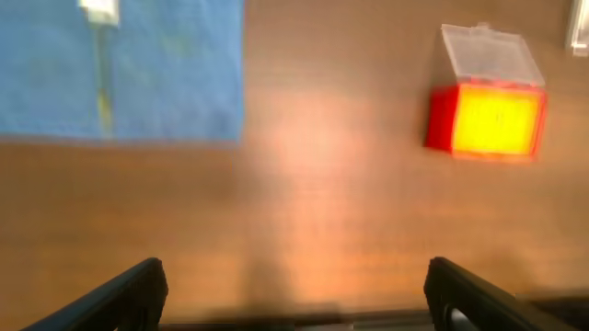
<question>Range to the blue cloth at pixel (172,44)? Tell me briefly.</question>
<answer>About 13.7 inches from the camera.</answer>
<question>I need to line up with the blue cloth. How far sideways? Tell me briefly.</question>
<answer>Maybe 6.1 inches to the left.</answer>
<question>Point the gripper at the blue cloth: going by the camera picture, up or down? Tell me briefly.</question>
<answer>Go up.</answer>
